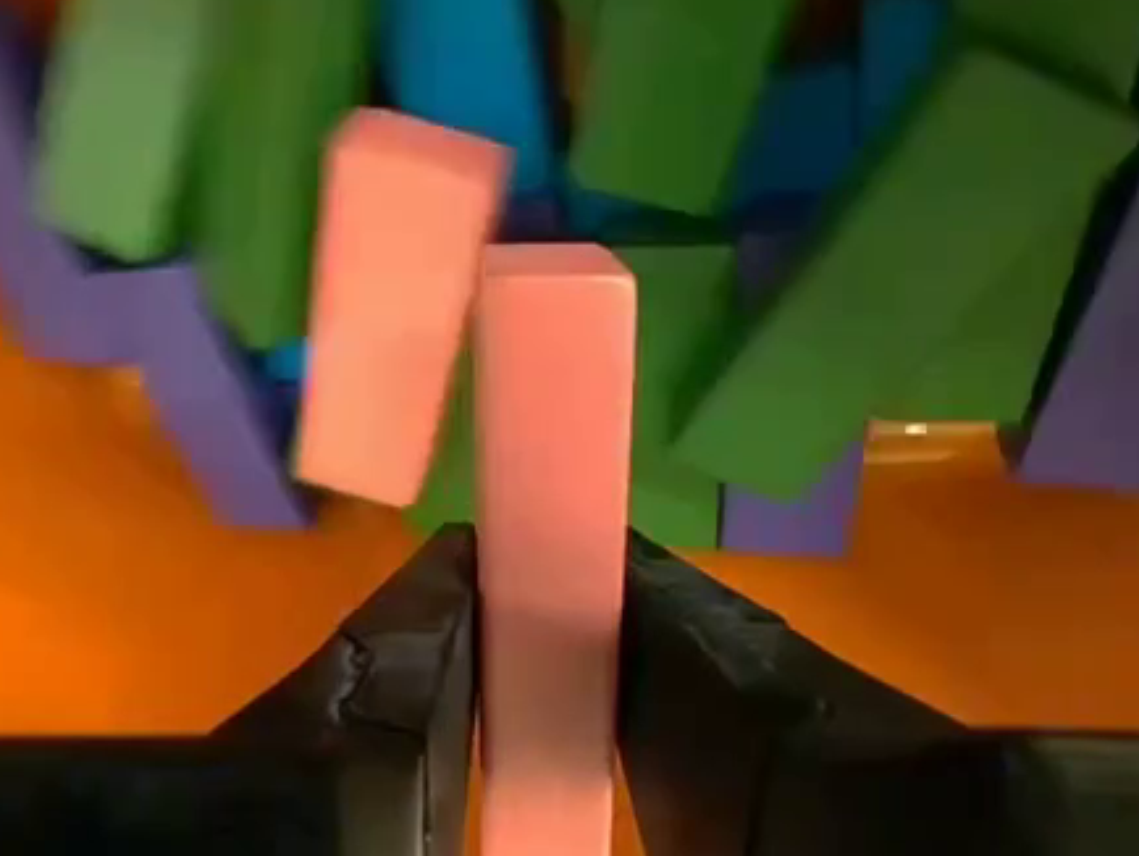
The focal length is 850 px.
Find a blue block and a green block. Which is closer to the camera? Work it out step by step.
Blue block: at (463, 64), depth ≈ 11.9 cm
Green block: at (1011, 145), depth ≈ 9.8 cm
Depths: 9.8 < 11.9
Answer: green block
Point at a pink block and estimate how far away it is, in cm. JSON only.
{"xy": [418, 174], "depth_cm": 11.8}
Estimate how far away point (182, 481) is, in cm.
21.8
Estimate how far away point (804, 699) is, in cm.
6.2
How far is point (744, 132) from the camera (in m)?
0.110
